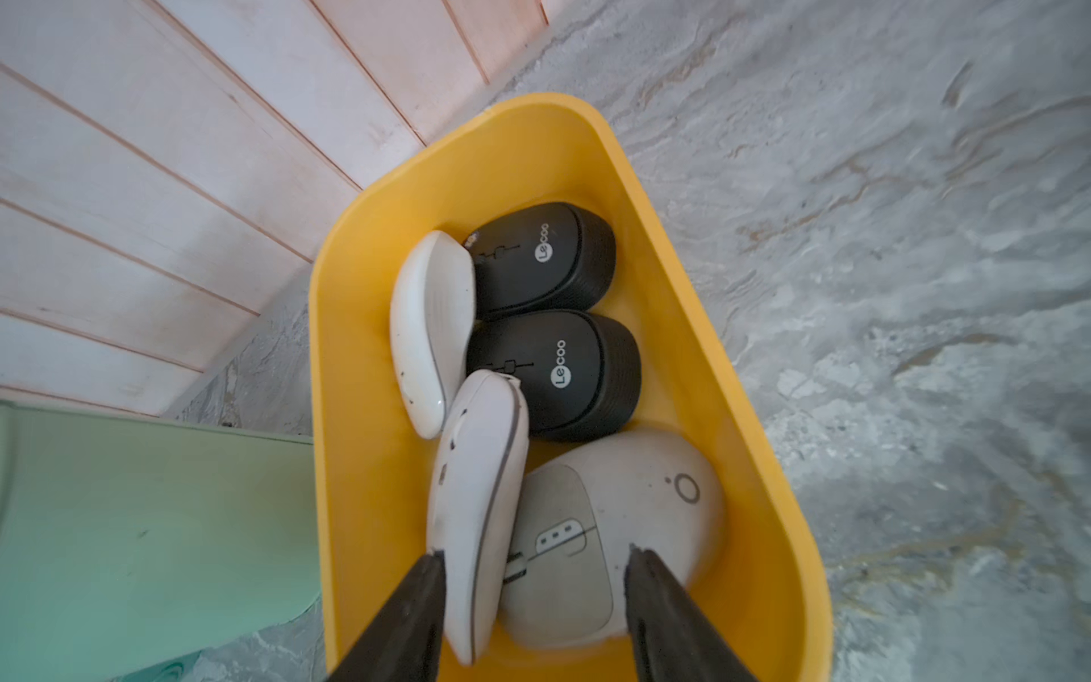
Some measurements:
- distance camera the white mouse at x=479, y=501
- The z-distance from the camera to the white mouse at x=479, y=501 is 12.6 cm.
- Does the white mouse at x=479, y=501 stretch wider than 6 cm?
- Nope.
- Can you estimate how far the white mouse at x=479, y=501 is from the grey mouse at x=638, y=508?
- The grey mouse at x=638, y=508 and the white mouse at x=479, y=501 are 5.5 cm apart.
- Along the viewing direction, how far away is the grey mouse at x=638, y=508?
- In camera coordinates, the grey mouse at x=638, y=508 has a depth of 13.3 cm.
